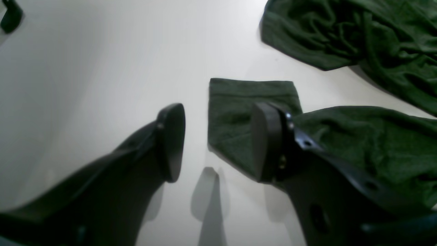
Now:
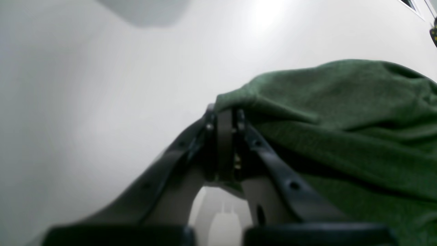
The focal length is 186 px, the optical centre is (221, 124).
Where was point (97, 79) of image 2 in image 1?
[113, 13]
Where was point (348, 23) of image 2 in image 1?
out of view
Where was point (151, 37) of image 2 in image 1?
out of view
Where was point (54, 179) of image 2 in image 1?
[95, 75]
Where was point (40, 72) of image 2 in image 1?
[76, 15]
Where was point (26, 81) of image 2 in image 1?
[68, 21]
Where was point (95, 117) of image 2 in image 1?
[115, 36]
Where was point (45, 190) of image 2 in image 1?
[90, 81]
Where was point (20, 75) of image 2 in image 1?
[64, 18]
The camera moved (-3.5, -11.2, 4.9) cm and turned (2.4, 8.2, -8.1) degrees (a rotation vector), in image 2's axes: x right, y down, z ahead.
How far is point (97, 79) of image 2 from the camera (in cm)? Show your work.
Same point in image 1: (113, 13)
Lens distortion: small
Without the rotation = (113, 13) rotated by (-2.4, -8.2, 8.1) degrees = (96, -3)
Shift in y = -3 - 79 = -82 px
Pixels from centre = -3 - 124 = -127 px
Depth = (focal length * move down - pixels from centre * move ahead) / shift = (186 * (-11.2) - (-127) * 4.9) / (-82) = (-2083.2 - (-622.3)) / (-82) = -1460.9 / (-82) = 17.8 cm
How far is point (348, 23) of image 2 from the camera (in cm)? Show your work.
Same point in image 1: out of view, so can't triangulate
Depth by eye ~ 31.1 cm
